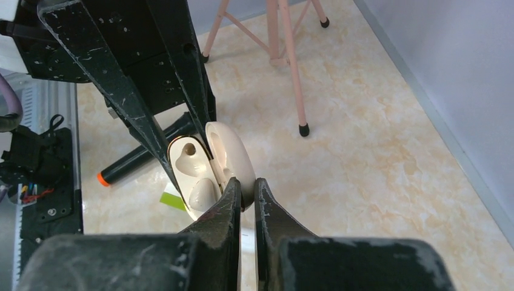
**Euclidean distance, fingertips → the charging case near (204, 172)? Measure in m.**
roughly 0.028 m

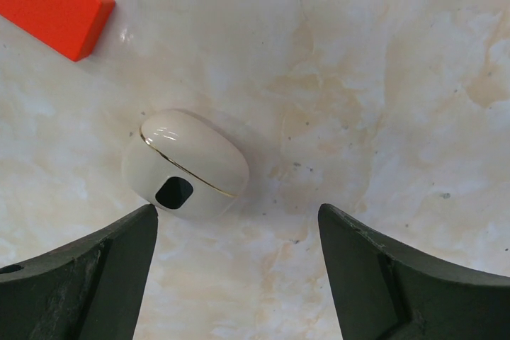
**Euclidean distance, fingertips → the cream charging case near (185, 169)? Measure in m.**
roughly 0.033 m

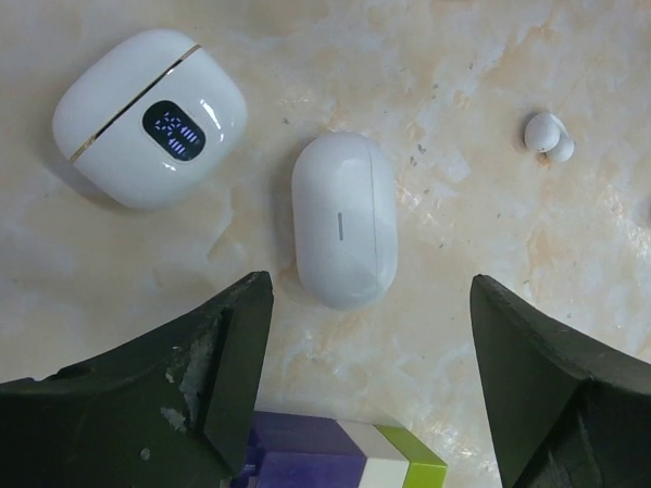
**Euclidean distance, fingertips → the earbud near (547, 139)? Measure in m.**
roughly 0.128 m

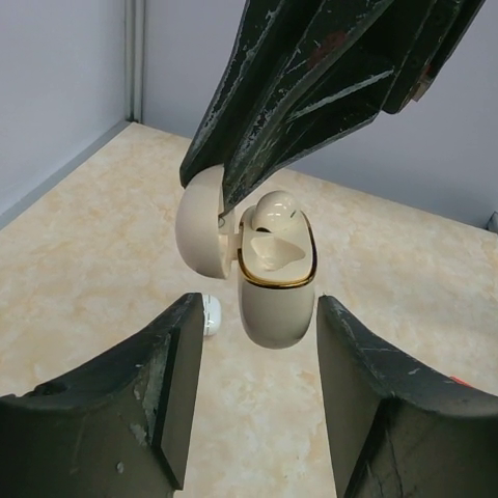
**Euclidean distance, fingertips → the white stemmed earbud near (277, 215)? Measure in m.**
roughly 0.033 m

